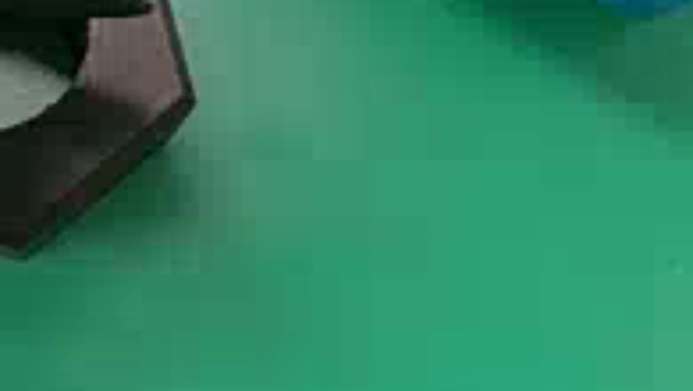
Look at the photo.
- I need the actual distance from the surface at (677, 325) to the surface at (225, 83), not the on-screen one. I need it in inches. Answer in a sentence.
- As the crow flies, the surface at (677, 325) to the surface at (225, 83) is 7.7 inches.
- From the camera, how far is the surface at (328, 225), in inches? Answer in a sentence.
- The estimated depth of the surface at (328, 225) from the camera is 9.8 inches.
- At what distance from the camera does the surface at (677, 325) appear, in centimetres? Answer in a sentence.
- The range from the camera to the surface at (677, 325) is 29.3 centimetres.
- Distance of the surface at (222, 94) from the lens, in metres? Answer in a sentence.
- The camera is separated from the surface at (222, 94) by 0.245 metres.
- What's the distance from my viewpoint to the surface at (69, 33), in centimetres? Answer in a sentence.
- From the viewpoint of this photo, the surface at (69, 33) is 22.4 centimetres away.
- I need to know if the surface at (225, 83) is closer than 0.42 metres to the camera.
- yes
